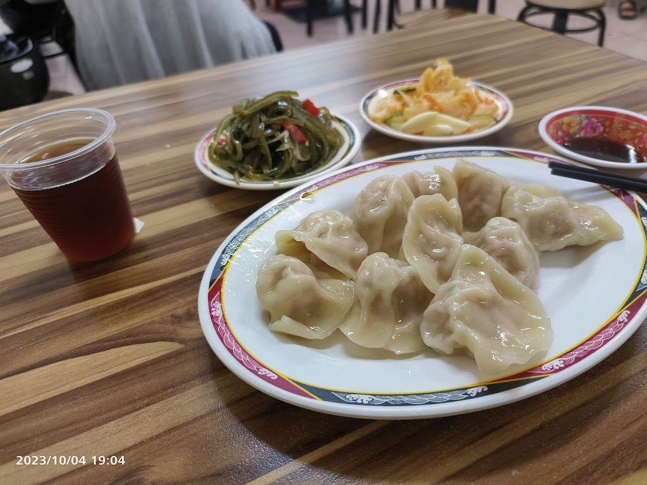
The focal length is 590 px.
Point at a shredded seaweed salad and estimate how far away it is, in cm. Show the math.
Location: (274, 137)
Endpoints: (208, 148), (338, 130)
Apparent span = sqrt((338 - 208)**2 + (148 - 130)**2) = 131 px
True span ~ 9.8 cm
Distance from the camera = focal length * true span / apparent span = 590 * 9.8 / 131 = 44.1 cm
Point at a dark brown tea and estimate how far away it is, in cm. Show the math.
Location: (83, 208)
Endpoints: (35, 155), (119, 249)
Apparent span = sqrt((119 - 35)**2 + (249 - 155)**2) = 126 px
True span ~ 7.6 cm
Distance from the camera = focal length * true span / apparent span = 590 * 7.6 / 126 = 35.6 cm
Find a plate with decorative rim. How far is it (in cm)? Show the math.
Location: (289, 182)
Endpoints: (199, 170), (359, 149)
Apparent span = sqrt((359 - 199)**2 + (170 - 149)**2) = 161 px
True span ~ 11.9 cm
Distance from the camera = focal length * true span / apparent span = 590 * 11.9 / 161 = 43.6 cm
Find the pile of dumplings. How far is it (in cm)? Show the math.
Location: (429, 265)
Endpoints: (256, 288), (621, 237)
Apparent span = sqrt((621 - 256)**2 + (288 - 237)**2) = 369 px
True span ~ 20.6 cm
Distance from the camera = focal length * true span / apparent span = 590 * 20.6 / 369 = 32.9 cm
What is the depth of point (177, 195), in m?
0.435
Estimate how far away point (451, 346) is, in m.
0.288
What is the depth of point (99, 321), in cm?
33.6
